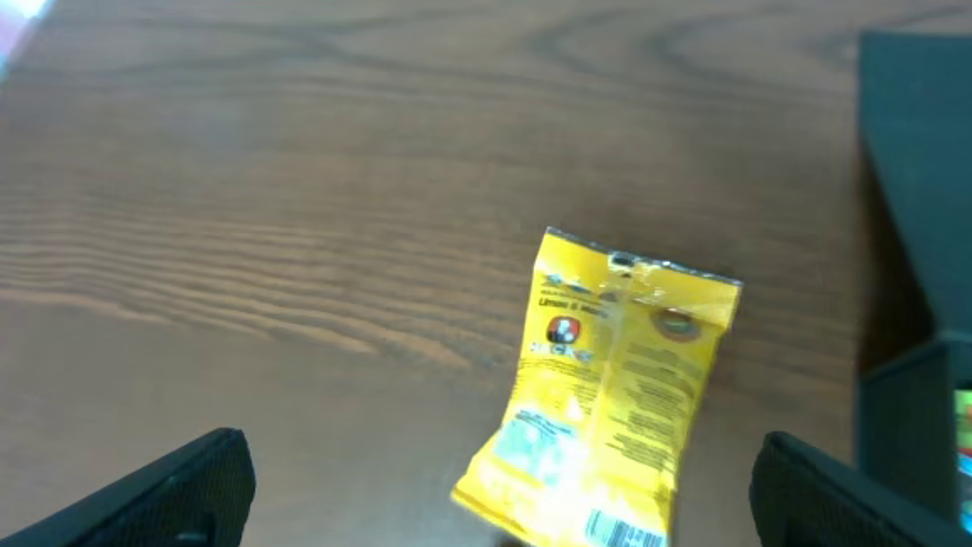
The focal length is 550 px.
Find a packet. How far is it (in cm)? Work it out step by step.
Pixel: (569, 479)
Endpoints: (515, 381), (688, 431)
Size in the image = √((688 - 515)² + (431 - 381)²) = 180 px
True size ≈ 8.9 cm
Depth = focal length × true size / size in the image = 550 × 8.9 / 180 = 27.2 cm
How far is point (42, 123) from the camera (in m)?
0.47
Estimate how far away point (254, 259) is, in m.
0.38
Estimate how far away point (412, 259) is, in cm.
35.5
